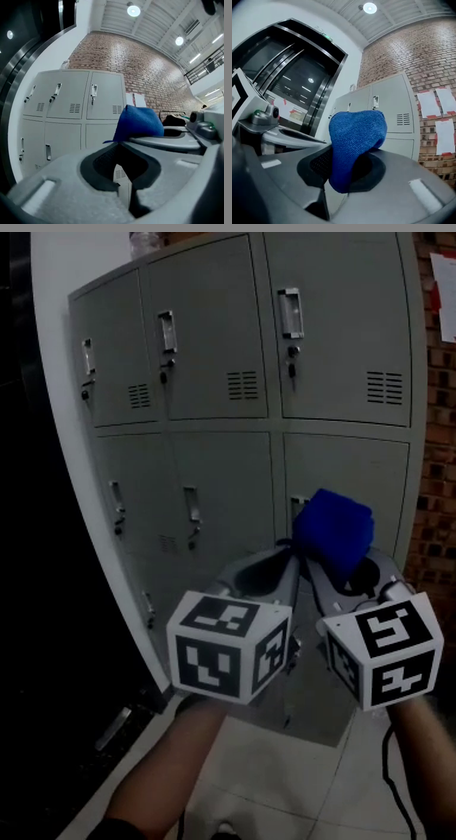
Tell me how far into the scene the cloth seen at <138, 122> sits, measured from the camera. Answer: The cloth seen at <138, 122> sits about 9.7 cm away.
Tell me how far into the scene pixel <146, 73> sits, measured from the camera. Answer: Pixel <146, 73> sits about 134.2 cm away.
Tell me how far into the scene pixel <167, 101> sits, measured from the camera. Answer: Pixel <167, 101> sits about 124.0 cm away.
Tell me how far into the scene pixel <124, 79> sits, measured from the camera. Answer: Pixel <124, 79> sits about 113.2 cm away.
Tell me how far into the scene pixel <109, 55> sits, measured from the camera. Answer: Pixel <109, 55> sits about 128.3 cm away.
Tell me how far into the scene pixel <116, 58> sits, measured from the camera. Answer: Pixel <116, 58> sits about 128.6 cm away.
